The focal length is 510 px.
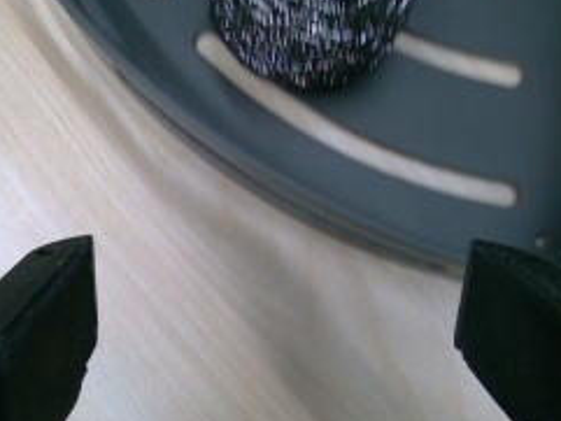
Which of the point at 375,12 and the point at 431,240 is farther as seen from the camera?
the point at 431,240

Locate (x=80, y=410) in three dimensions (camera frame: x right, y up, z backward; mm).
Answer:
(-65, -65, -156)

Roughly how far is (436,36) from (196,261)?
0.366 ft

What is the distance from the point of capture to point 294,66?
15.2 cm

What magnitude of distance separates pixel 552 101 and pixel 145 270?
0.147 meters

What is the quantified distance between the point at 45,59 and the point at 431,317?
0.157 metres

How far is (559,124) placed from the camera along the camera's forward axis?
0.584 feet

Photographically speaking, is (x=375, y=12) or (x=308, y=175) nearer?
(x=375, y=12)

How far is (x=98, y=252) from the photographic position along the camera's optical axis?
16.4cm

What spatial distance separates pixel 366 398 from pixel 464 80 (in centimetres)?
11.0

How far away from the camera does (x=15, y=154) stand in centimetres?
16.6

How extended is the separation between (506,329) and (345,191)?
0.299 feet

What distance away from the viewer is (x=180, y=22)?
17.5 cm

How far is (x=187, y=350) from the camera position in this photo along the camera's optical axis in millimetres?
161

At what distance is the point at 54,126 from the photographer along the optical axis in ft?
0.552

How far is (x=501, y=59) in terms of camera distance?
18.0cm

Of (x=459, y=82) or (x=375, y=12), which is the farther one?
(x=459, y=82)

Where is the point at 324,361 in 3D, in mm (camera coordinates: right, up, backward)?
(14, -49, -163)

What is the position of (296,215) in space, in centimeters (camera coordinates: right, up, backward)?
(0.5, -0.2, -16.9)

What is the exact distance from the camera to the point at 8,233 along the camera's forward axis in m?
0.162

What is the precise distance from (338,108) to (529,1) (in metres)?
0.075
